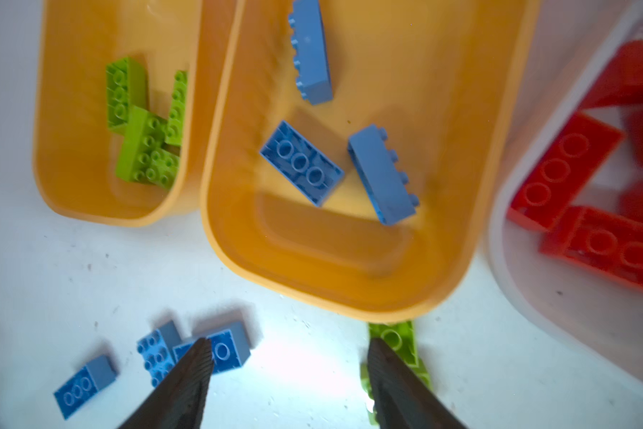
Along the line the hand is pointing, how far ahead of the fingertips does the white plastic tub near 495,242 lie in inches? 1.5in forward.
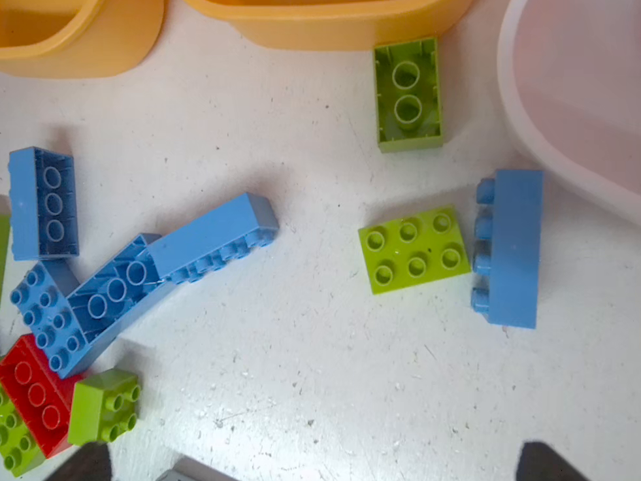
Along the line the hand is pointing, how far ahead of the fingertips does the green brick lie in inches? 4.8in forward.
